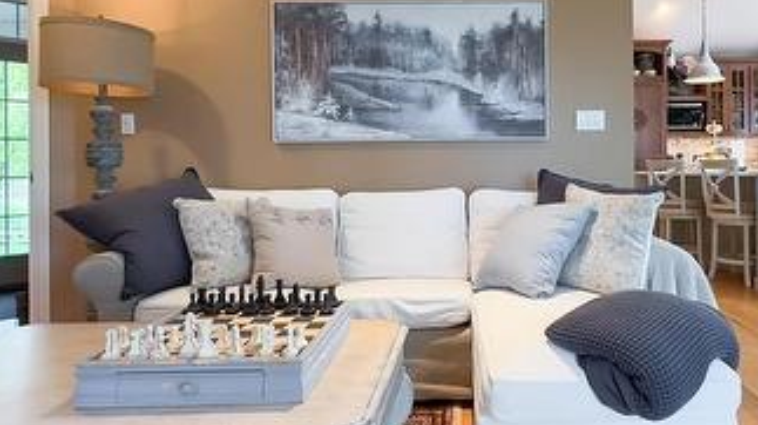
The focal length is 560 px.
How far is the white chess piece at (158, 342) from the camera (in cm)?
123.9
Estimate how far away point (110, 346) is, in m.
1.229
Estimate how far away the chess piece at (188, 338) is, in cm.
123.6
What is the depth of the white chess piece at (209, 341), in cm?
121.2
